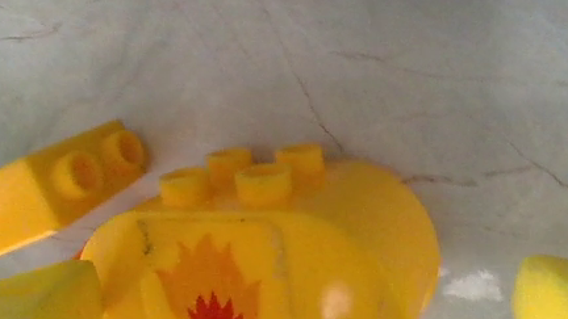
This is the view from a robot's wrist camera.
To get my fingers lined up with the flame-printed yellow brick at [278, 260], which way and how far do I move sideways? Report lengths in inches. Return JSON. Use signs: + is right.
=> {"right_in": -0.2}
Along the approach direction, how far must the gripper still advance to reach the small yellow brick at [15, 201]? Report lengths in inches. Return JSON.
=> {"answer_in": 0.4}
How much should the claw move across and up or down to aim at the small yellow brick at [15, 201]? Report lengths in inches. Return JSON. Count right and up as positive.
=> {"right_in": -2.2, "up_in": 0.4}
